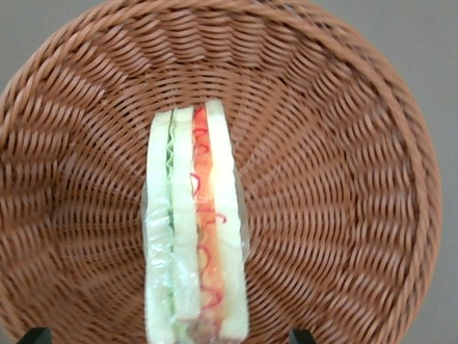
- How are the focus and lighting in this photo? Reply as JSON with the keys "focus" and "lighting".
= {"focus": "slightly soft", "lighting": "bright enough to see clearly"}
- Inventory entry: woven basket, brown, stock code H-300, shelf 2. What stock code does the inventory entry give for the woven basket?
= The stock code given is H-300.
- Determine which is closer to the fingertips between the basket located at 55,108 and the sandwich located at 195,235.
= sandwich
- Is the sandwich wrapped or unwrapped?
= The sandwich appears to be wrapped in clear plastic.
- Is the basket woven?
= Yes, it is woven.
